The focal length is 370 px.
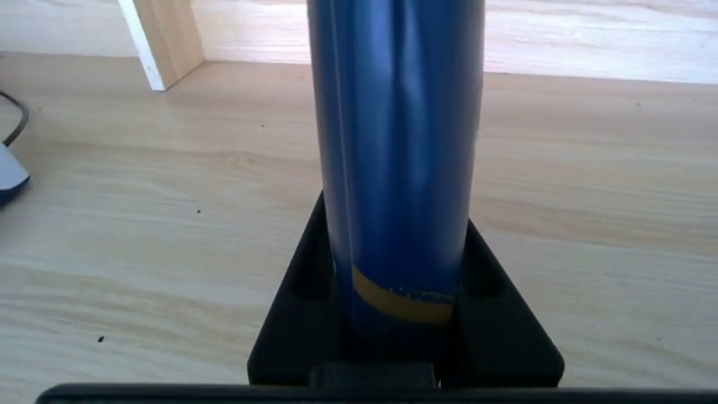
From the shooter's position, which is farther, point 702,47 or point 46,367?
point 702,47

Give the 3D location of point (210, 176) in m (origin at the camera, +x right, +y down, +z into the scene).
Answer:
(-0.122, -0.023, 0.307)

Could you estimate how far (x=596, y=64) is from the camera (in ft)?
1.380

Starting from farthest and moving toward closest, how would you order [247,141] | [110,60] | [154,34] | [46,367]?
[110,60] → [154,34] → [247,141] → [46,367]

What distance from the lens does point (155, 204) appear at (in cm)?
28.0

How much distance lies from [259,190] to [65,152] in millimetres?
208

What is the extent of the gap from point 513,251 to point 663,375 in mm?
92

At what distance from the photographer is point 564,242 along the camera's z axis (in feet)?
0.790

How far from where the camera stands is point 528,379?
6.4 centimetres

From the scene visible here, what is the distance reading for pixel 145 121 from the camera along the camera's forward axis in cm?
38.5

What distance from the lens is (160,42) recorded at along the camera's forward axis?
429 millimetres

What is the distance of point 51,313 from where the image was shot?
20.9 cm

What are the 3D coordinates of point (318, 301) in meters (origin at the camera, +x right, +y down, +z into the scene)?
(-0.008, 0.021, 0.078)

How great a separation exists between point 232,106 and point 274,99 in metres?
0.046

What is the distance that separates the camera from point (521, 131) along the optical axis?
1.141 feet

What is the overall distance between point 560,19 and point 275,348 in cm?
46.4

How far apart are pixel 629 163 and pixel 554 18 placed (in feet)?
0.628

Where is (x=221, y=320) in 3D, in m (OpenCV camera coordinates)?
(-0.075, 0.064, 0.203)

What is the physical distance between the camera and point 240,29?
470 millimetres

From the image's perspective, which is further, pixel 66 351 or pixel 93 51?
pixel 93 51

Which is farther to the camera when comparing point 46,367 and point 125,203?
point 125,203

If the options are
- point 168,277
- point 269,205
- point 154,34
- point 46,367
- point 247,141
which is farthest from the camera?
point 154,34

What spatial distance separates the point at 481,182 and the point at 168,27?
409 mm
